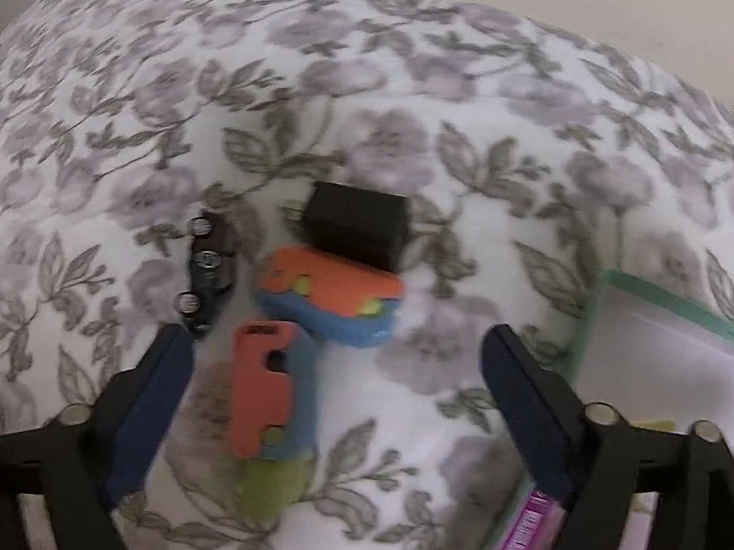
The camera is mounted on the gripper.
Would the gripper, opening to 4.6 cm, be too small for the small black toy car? No.
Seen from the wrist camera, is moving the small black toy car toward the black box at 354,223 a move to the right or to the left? right
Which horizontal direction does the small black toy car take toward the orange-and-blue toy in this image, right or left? right
